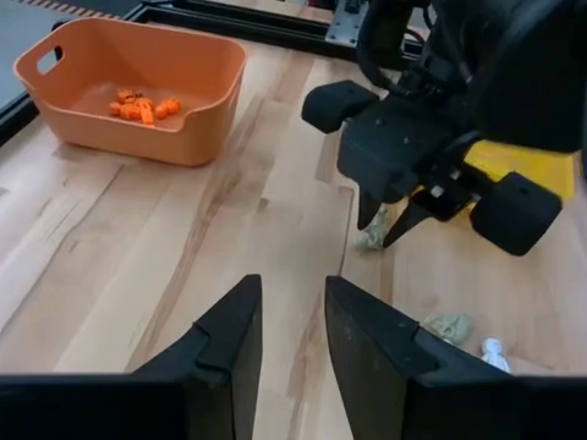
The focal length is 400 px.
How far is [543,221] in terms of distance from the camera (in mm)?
235

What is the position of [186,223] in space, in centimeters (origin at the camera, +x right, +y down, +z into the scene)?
(-9.6, 0.3, 34.8)

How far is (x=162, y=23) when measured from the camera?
1.977ft

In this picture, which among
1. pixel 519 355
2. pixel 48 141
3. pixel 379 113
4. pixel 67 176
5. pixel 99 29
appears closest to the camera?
pixel 379 113

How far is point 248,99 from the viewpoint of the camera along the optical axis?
49.3cm

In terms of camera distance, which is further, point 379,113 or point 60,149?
point 60,149

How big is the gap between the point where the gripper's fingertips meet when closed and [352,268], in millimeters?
238

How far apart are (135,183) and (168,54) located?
16.7 centimetres

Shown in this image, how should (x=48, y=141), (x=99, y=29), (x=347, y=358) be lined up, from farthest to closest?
(x=99, y=29), (x=48, y=141), (x=347, y=358)

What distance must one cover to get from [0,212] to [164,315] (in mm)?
184

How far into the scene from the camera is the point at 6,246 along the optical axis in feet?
0.99

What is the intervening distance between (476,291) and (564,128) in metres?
0.20

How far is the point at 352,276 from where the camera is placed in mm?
336

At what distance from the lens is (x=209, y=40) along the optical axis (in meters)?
0.42

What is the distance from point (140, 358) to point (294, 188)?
0.21 metres

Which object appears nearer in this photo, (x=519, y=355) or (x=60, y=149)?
(x=519, y=355)

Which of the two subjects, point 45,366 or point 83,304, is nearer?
point 45,366

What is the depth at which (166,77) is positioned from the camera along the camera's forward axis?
45.4 cm

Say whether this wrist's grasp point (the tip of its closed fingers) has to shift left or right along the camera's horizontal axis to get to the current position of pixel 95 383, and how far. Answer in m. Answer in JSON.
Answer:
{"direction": "left", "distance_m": 0.018}

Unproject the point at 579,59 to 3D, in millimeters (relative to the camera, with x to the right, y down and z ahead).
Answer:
(109, -62, 161)

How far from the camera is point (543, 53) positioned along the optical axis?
159mm

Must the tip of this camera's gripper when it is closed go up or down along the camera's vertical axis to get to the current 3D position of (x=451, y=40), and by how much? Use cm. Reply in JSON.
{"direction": "up", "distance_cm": 11.7}

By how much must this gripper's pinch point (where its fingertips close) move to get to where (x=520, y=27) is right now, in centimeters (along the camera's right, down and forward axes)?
(8.4, -9.3, 4.6)

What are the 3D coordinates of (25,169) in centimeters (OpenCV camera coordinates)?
(-26.1, -5.0, 36.2)

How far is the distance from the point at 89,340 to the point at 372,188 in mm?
216

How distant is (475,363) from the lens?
0.213 feet

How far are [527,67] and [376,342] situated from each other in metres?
0.14
